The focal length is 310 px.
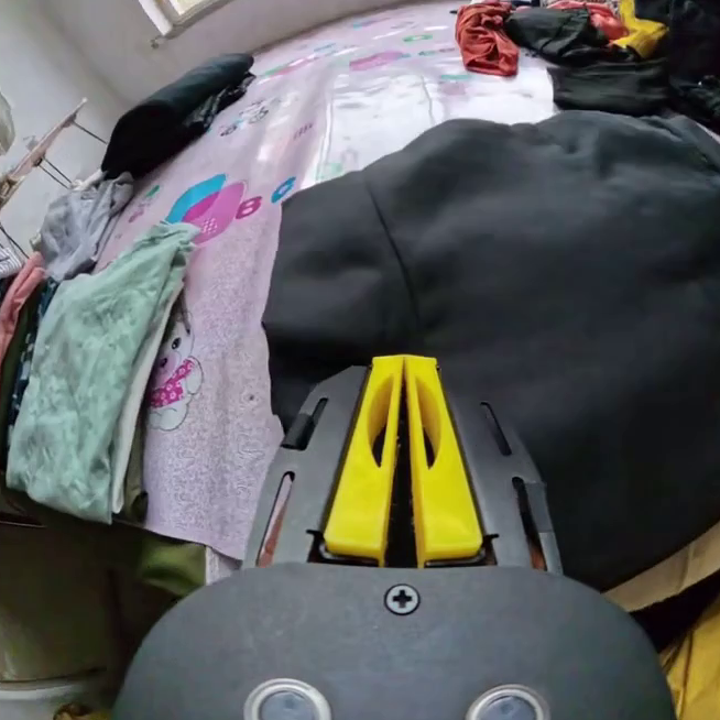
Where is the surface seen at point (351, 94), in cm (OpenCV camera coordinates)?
(-3.5, -62.2, 57.3)

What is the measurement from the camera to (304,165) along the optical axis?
0.460m

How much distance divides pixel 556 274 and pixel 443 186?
155 millimetres

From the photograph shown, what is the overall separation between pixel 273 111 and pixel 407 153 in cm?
62.6

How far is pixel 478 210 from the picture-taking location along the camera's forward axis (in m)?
0.256

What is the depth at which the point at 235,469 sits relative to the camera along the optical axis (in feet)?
0.855

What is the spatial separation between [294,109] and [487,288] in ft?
2.505

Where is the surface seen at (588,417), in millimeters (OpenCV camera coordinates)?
(143, 36, 159)

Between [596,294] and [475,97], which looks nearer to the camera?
[596,294]

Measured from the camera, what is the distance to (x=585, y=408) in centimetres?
16.2

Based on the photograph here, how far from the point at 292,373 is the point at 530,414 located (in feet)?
0.545

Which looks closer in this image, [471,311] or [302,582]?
[302,582]

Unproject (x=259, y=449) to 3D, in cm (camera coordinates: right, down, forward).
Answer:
(-8.9, 7.7, 25.8)

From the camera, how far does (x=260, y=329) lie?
12.49 inches

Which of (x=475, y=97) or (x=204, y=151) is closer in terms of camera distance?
(x=475, y=97)

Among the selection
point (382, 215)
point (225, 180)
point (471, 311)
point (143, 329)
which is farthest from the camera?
point (225, 180)

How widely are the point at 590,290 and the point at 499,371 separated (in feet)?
0.346

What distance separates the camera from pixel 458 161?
0.298m

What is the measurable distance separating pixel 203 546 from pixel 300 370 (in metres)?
0.232

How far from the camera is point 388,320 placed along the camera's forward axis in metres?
0.220

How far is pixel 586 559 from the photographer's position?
13.4 cm

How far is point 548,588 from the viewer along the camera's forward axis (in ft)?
0.140

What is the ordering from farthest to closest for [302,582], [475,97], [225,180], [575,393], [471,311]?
[225,180], [475,97], [471,311], [575,393], [302,582]
